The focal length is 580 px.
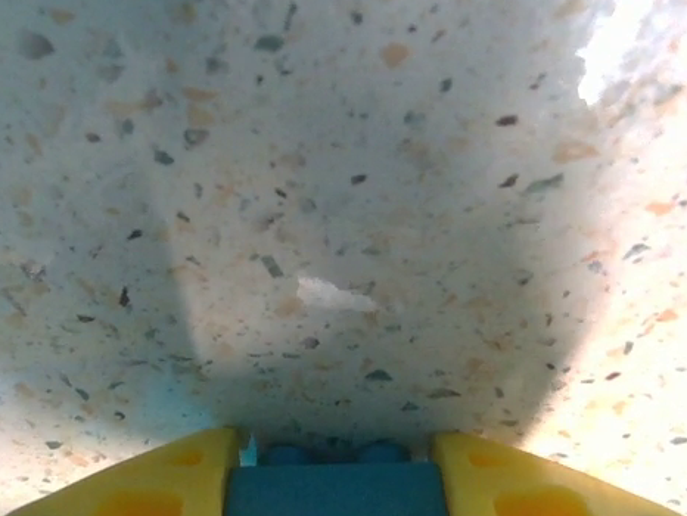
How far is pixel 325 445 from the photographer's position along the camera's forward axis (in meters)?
0.095

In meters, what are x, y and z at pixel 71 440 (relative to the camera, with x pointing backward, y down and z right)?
(-0.096, 0.031, -0.046)

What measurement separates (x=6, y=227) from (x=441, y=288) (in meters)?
0.053

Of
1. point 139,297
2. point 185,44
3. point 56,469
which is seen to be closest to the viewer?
point 185,44

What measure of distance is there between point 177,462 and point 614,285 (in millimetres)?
61

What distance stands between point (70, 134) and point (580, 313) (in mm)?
63

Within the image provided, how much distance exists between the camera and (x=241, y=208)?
65 mm

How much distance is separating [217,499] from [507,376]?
4.2cm

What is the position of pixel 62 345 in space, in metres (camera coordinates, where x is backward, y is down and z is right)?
(-0.081, 0.012, -0.040)

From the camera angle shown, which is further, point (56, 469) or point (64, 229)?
point (56, 469)

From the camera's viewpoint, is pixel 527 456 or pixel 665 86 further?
pixel 527 456

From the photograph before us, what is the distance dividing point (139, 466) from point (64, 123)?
4.6cm

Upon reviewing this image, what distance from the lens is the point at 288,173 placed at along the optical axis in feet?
0.201

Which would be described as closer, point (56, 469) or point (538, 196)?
point (538, 196)

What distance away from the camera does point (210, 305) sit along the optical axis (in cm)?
7.5

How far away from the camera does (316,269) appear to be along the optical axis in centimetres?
7.0

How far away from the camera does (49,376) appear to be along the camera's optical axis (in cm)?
8.5

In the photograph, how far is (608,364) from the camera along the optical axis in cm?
7.9

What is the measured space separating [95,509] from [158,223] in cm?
3.5

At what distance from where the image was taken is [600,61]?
2.07 inches

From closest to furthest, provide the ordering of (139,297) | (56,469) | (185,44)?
(185,44)
(139,297)
(56,469)

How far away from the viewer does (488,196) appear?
63 millimetres

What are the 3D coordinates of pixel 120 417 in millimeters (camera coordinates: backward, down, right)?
(-91, 26, -36)
